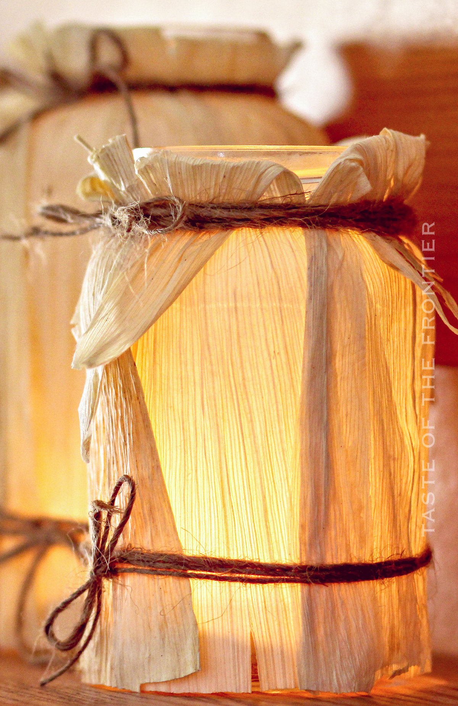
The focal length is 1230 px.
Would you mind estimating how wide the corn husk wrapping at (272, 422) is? It's about 0.08 m across.
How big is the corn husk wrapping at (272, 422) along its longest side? It measures roughly 0.12 m.
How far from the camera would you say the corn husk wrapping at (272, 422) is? Approximately 0.29 m.
